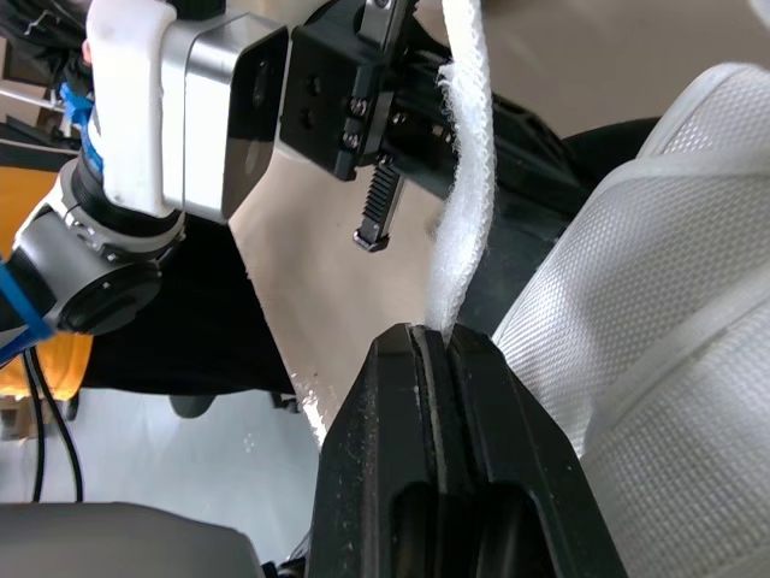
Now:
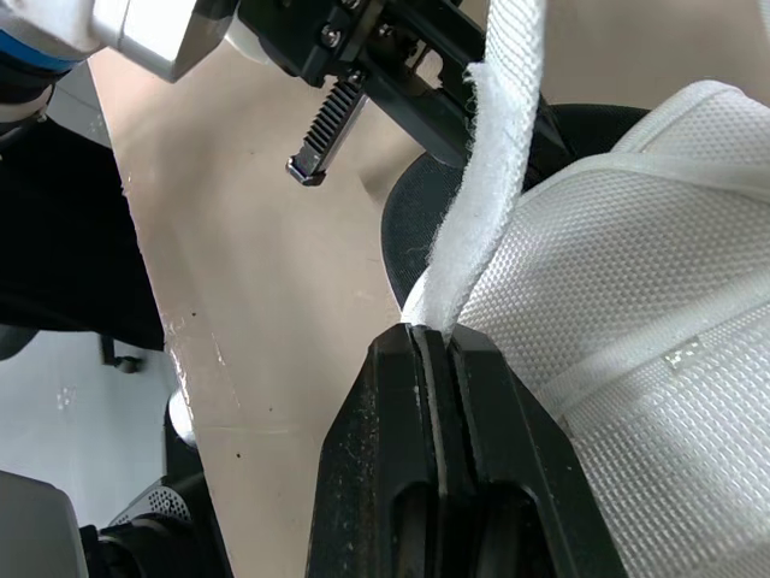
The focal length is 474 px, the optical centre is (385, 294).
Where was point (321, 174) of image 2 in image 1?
[385, 238]
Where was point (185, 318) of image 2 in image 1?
[310, 378]
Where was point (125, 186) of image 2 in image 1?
[248, 270]
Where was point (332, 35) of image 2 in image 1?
[351, 139]
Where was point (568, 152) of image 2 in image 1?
[595, 182]
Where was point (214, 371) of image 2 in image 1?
hidden
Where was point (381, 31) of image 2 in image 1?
[395, 120]
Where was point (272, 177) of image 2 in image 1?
[356, 243]
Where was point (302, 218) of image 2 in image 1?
[386, 276]
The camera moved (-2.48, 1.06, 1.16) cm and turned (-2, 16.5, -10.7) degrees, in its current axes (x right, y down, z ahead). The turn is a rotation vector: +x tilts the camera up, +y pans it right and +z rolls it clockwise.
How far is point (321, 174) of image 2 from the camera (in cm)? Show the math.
Match in image 1: (385, 238)
Lens distortion: small
Corrected for the turn = (385, 238) rotated by (2, -16.5, 10.7) degrees = (258, 206)
Disparity in x = 258 - 321 = -63 px
Pixels from centre = 258 - 385 = -127 px
Depth = (focal length × move right - pixels from centre × move ahead) / disparity = (474 × (-2.48) - (-127) × 1.16) / (-63) = (-1175.52 - (-147.32)) / (-63) = -1028.2 / (-63) = 16.3 cm
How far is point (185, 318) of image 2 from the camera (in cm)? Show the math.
Match in image 1: (310, 378)
Lens distortion: small
Corrected for the turn = (310, 378) rotated by (2, -16.5, 10.7) degrees = (146, 338)
Disparity in x = 146 - 185 = -39 px
Pixels from centre = 146 - 385 = -239 px
Depth = (focal length × move right - pixels from centre × move ahead) / disparity = (474 × (-2.48) - (-239) × 1.16) / (-39) = (-1175.52 - (-277.24)) / (-39) = -898.28 / (-39) = 23.0 cm
